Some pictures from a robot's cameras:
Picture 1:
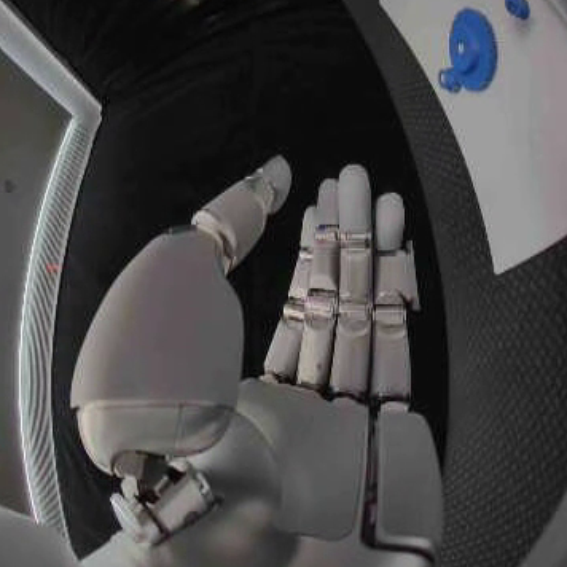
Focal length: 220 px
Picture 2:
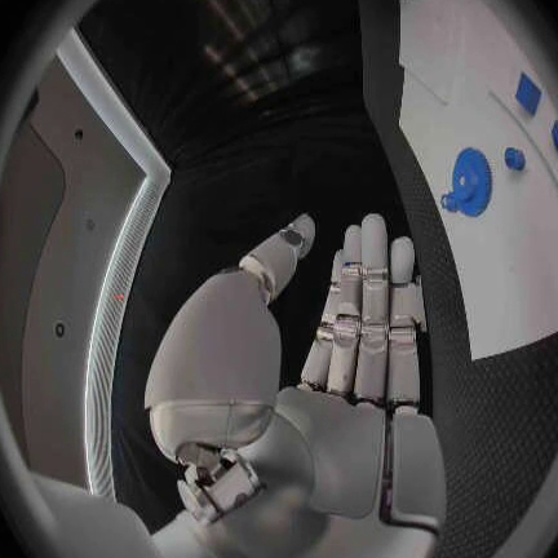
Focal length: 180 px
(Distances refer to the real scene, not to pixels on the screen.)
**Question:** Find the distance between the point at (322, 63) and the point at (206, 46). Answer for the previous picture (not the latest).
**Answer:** 0.705 metres.

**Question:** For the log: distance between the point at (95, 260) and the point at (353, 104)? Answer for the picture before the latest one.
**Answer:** 1.361 metres.

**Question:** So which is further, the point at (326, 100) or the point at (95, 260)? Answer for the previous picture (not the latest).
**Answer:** The point at (95, 260).

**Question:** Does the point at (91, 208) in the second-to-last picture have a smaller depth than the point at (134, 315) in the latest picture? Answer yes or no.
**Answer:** Yes.

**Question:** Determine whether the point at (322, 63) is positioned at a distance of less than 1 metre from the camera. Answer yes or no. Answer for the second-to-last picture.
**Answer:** Yes.

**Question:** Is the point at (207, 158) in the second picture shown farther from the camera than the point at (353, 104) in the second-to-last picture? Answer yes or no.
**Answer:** Yes.

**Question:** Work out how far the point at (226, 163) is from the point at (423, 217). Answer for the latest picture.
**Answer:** 1.266 metres.

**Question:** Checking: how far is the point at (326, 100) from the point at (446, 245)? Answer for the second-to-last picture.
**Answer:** 0.612 metres.

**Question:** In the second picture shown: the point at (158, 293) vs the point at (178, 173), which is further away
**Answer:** The point at (178, 173).

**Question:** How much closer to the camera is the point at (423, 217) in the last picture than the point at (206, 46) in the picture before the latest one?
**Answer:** 0.618 metres.

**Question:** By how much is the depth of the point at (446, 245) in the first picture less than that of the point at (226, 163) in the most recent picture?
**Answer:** 0.917 metres.

